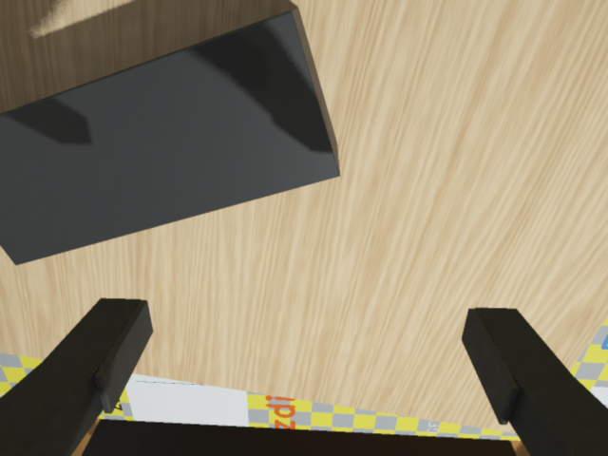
Input: I want the one farther from the camera, the block near (165,141) or the spot at (363,338).
Output: the spot at (363,338)
Input: Distance from the spot at (95,149) to the block near (165,141)?
Output: ~26 mm
Input: Which is further into the scene, the spot at (38,252) or the spot at (95,149)?
Output: the spot at (38,252)
Input: Does the spot at (13,325) appear deeper in the image than the spot at (402,164)? Write 1 for yes and 0 for no.
Output: 1
